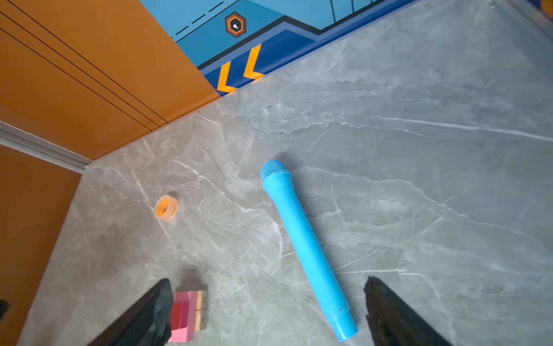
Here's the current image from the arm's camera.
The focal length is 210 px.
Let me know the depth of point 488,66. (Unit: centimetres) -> 29.7cm
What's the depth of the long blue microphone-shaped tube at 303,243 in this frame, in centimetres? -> 27.6cm
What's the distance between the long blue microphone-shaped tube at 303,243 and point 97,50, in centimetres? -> 56.9cm
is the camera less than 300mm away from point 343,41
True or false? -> False
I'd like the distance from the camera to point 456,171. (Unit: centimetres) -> 26.6cm
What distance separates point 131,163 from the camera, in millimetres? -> 602mm
